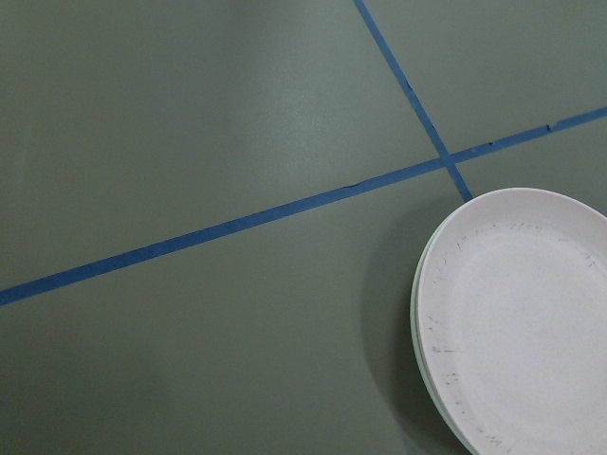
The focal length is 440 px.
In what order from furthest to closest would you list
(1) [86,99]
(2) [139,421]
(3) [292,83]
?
(3) [292,83], (1) [86,99], (2) [139,421]

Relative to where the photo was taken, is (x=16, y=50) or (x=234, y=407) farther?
(x=16, y=50)

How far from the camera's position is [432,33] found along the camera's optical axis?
446 mm

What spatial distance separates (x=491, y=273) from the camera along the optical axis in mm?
350

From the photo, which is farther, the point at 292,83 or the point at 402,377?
the point at 292,83

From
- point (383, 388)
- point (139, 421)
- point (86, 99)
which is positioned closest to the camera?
point (139, 421)

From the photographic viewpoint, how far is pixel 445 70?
0.432 meters

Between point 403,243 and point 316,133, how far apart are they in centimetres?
11.9

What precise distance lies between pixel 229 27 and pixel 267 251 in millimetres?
214

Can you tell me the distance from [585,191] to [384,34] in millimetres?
244

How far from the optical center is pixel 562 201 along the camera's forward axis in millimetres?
361

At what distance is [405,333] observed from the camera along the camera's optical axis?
0.334m

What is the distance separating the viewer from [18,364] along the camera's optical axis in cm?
27.9

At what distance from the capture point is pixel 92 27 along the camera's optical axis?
1.219 feet

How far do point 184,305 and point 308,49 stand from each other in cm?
25.7

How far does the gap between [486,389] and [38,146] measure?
374 mm

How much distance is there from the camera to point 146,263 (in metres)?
0.315

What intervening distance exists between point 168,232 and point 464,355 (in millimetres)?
236

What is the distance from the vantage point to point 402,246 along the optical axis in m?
0.358

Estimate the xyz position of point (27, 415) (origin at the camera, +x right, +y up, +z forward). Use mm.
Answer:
(-171, -115, 271)

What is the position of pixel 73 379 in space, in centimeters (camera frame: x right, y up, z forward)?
(-14.8, -9.6, 28.2)

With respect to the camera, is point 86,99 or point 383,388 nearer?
point 383,388

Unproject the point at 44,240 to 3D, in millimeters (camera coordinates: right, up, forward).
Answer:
(-181, -7, 307)
